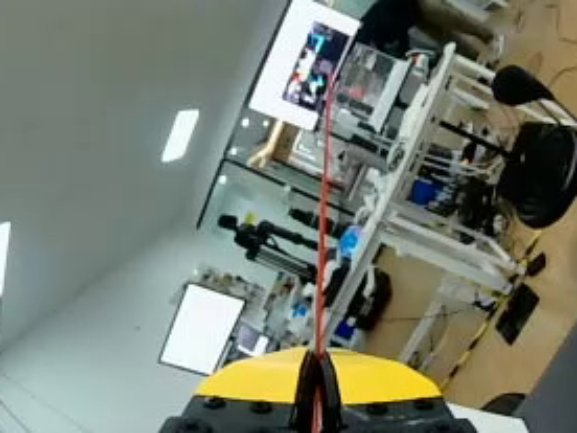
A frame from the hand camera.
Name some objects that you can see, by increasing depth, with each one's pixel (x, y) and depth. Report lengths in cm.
- wall-mounted screen: [203, 321]; 237.3 cm
- ceiling light panel: [180, 134]; 465.6 cm

